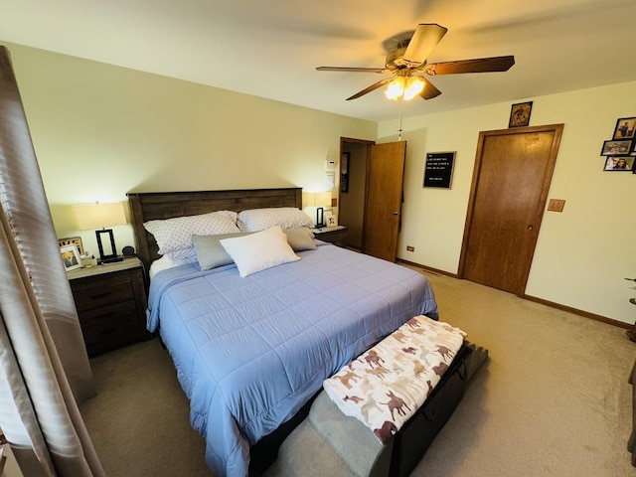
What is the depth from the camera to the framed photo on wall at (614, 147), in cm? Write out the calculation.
Opposite edges: (601, 148), (631, 147)
True size parallel to the image plane ≈ 27.8 cm
Size in the image = √((631 − 601)² + (148 − 147)²) = 30 px
Focal length ≈ 250 px
Distance = focal length × true size / size in the image = 250 × 27.8 / 30 = 231.7 cm
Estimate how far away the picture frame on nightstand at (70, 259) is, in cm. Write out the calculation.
Opposite edges: (66, 244), (74, 269)
True size parallel to the image plane ≈ 20.3 cm
Size in the image = √((74 − 66)² + (269 − 244)²) = 26 px
Distance = focal length × true size / size in the image = 250 × 20.3 / 26 = 195.2 cm
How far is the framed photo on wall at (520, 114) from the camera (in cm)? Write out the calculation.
Opposite edges: (520, 102), (520, 127)
True size parallel to the image plane ≈ 28.2 cm
Size in the image = 127 − 102 = 25 px
Distance = focal length × true size / size in the image = 250 × 28.2 / 25 = 282.0 cm
